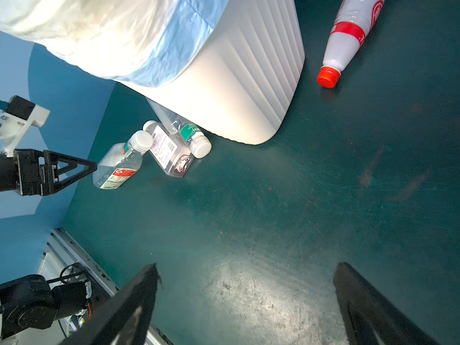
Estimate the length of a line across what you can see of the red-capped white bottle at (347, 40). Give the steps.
Actual size ≈ 4.6 cm
Edges: (330, 32), (360, 46)
Apparent size = √((360 - 330)² + (46 - 32)²) = 33 px
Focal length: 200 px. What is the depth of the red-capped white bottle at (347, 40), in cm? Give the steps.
Distance from the camera = focal length · actual size / apparent size = 200 · 4.6 / 33 = 27.9 cm
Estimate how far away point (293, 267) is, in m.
0.277
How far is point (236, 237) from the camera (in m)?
0.329
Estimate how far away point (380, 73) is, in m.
0.285
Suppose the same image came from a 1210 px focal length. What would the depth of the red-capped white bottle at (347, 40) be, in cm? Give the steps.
Distance from the camera = focal length · actual size / apparent size = 1210 · 4.6 / 33 = 168.7 cm
